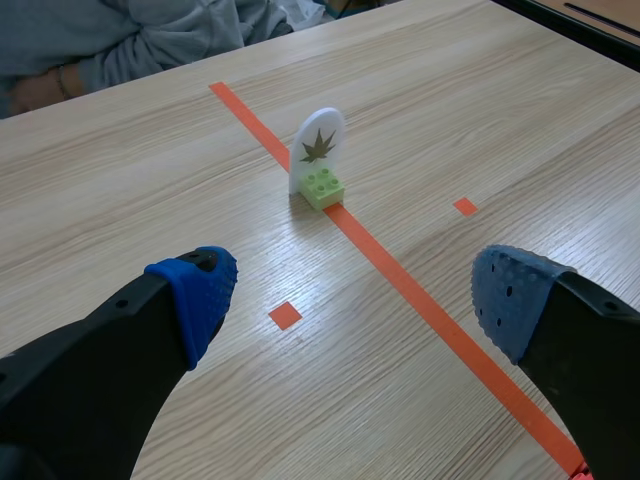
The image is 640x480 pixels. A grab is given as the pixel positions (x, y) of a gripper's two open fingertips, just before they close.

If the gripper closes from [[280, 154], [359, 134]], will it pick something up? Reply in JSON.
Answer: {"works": true}

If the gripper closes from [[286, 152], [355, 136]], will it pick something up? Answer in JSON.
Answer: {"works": true}

